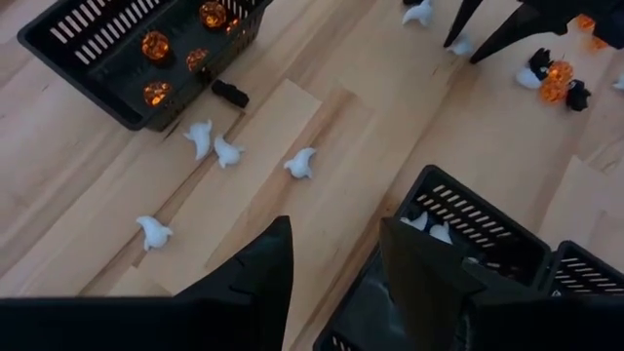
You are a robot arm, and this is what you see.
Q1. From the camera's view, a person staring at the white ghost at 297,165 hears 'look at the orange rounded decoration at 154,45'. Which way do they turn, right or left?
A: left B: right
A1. A

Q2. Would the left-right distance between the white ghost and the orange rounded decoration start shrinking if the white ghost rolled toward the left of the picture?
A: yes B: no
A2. A

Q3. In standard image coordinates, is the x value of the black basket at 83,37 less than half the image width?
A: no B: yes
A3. B

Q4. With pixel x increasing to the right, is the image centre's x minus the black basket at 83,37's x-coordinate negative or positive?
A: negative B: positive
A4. B

